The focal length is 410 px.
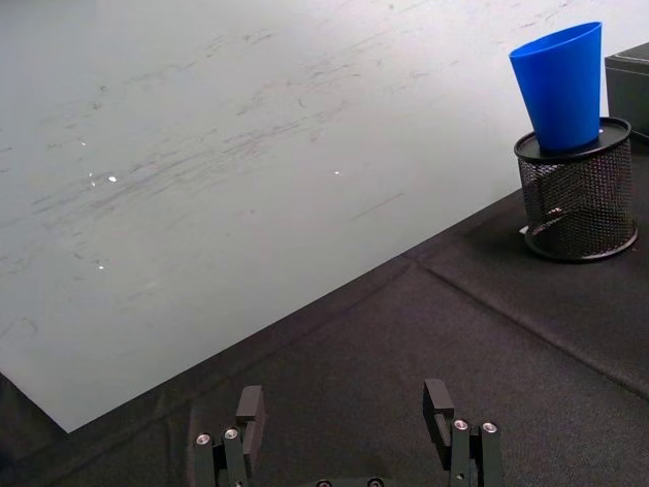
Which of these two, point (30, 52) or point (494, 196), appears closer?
point (30, 52)

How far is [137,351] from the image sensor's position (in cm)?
70.5

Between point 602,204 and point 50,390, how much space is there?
82.0 centimetres

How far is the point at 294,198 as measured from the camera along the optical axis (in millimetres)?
696

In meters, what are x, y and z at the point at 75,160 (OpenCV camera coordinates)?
(-0.359, -0.120, 0.582)

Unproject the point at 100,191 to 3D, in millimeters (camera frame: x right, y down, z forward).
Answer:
(-334, -78, 605)

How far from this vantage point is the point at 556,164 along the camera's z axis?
1.034 ft

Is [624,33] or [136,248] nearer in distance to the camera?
[136,248]

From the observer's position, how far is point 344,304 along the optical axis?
42.6cm

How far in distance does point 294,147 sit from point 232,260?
0.219m

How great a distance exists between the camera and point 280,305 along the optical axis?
2.487 ft

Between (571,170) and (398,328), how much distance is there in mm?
190

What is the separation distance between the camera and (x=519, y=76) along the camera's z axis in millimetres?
311

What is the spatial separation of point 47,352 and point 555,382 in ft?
2.378

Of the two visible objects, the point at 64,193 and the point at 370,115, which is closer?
the point at 64,193

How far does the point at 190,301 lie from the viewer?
2.305 feet

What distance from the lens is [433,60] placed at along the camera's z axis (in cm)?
68.6

